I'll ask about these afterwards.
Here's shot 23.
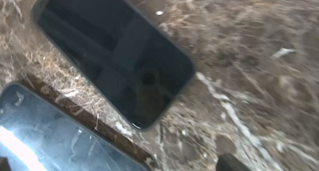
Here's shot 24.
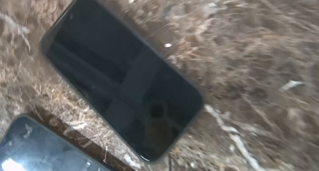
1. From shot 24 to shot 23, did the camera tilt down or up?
down
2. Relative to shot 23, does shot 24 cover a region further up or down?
up
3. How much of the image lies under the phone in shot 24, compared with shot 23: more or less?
less
